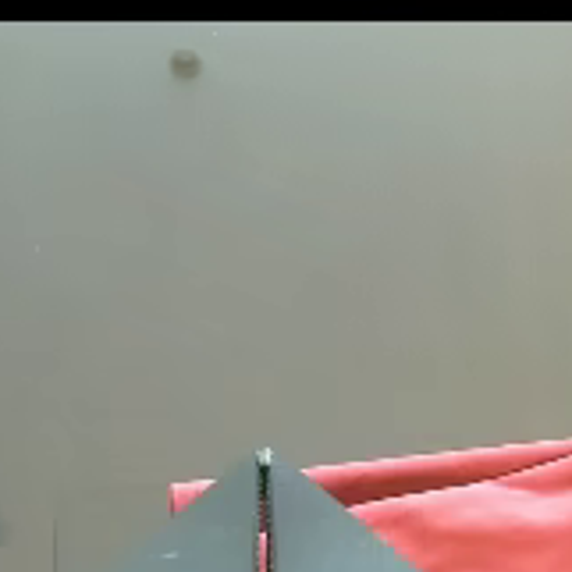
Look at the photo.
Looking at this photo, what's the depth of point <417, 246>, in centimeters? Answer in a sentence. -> Looking through the camera, point <417, 246> is about 52.6 cm away.
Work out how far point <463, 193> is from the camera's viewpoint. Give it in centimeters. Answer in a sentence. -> In camera coordinates, point <463, 193> has a depth of 53.8 cm.
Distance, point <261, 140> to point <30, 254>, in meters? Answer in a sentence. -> A string stretched from point <261, 140> to point <30, 254> would measure 0.159 m.
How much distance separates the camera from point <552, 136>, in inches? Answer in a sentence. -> Point <552, 136> appears at a camera distance of 21.7 in.
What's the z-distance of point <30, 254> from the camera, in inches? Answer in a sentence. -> The distance from the camera to point <30, 254> is 20.2 in.
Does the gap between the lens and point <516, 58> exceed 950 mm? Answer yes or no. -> No
